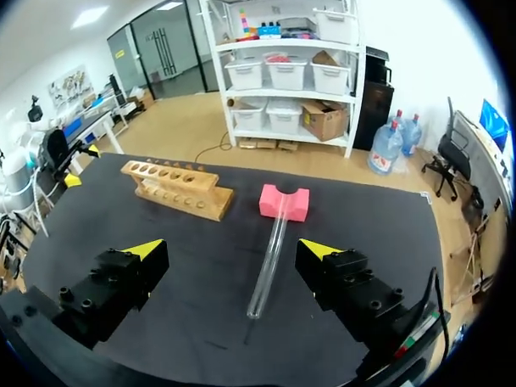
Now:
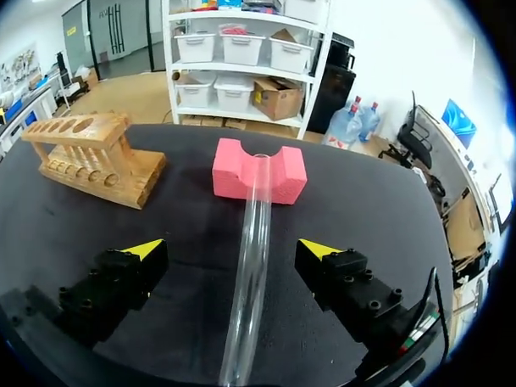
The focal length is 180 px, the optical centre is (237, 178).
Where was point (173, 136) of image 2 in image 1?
[236, 176]
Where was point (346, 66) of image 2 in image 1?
[385, 80]
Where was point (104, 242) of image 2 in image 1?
[196, 238]
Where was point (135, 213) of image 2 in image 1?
[215, 223]
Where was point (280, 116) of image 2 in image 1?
[328, 137]
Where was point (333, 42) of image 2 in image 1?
[369, 57]
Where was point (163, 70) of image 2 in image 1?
[217, 91]
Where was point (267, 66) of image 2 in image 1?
[311, 90]
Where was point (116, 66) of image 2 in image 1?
[169, 86]
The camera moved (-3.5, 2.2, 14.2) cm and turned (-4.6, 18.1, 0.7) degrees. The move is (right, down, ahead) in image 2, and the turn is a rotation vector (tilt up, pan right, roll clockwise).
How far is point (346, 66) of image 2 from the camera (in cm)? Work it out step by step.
In image 1: (385, 80)
Lens distortion: too large to triangulate
Depth by eye ≈ 115.6 cm
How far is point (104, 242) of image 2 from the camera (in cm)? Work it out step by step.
In image 1: (196, 238)
Lens distortion: too large to triangulate
Depth by eye ≈ 12.7 cm
